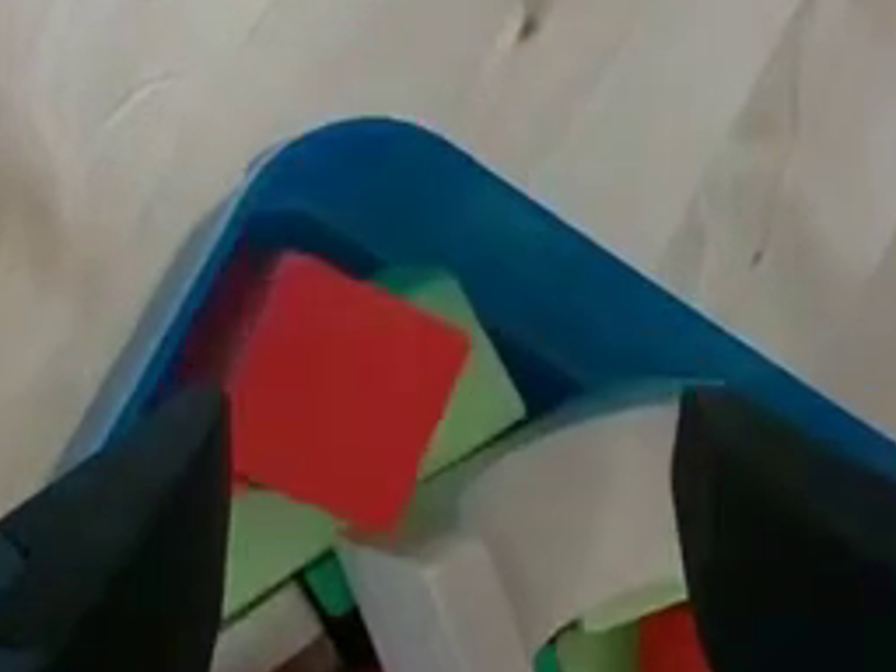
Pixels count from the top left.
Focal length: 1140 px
In camera coordinates, the orange-red block @ 341,362 has a depth of 148 mm.
The picture puts the whitish block @ 425,582 at a depth of 162 mm.
To fit around the orange-red block @ 341,362, the fingers should spread 35 mm.
